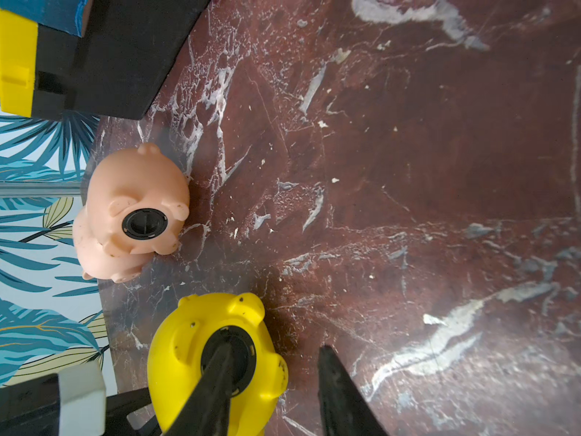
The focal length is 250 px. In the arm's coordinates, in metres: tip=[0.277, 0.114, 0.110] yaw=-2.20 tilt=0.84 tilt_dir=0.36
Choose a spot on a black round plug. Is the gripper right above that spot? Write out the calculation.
Black round plug: at (246, 355)
Going straight down, the gripper lands at: (374, 292)
Error right in the image: about -0.069 m
Error up in the image: about -0.046 m
Image right, in the arm's axes = (cos(yaw), sin(yaw)) = (cos(-2.20), sin(-2.20)) = (-0.589, -0.808)
Image up, in the arm's axes = (-sin(yaw), cos(yaw)) = (0.808, -0.589)
Move = error right * image right + error up * image up = -0.069 * (-0.589, -0.808) + (-0.046) * (0.808, -0.589) = (0.003, 0.083) m
Goal = tip + move = (0.277, 0.114) + (0.003, 0.083) = (0.280, 0.197) m
Length of the move = sqrt(0.003^2 + 0.083^2) = 0.083 m
Lined up (within 0.02 m)? 0.083 >= 0.02, so no
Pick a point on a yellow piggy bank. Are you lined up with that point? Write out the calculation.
Yellow piggy bank: at (193, 355)
Going straight down, the gripper lands at: (374, 292)
Error right in the image: about -0.091 m
Error up in the image: about -0.042 m
Image right, in the arm's axes = (cos(yaw), sin(yaw)) = (cos(-2.20), sin(-2.20)) = (-0.589, -0.808)
Image up, in the arm's axes = (-sin(yaw), cos(yaw)) = (0.808, -0.589)
Move = error right * image right + error up * image up = -0.091 * (-0.589, -0.808) + (-0.042) * (0.808, -0.589) = (0.020, 0.098) m
Goal = tip + move = (0.277, 0.114) + (0.020, 0.098) = (0.297, 0.212) m
Length of the move = sqrt(0.020^2 + 0.098^2) = 0.100 m
Lined up (within 0.02 m)? 0.100 >= 0.02, so no
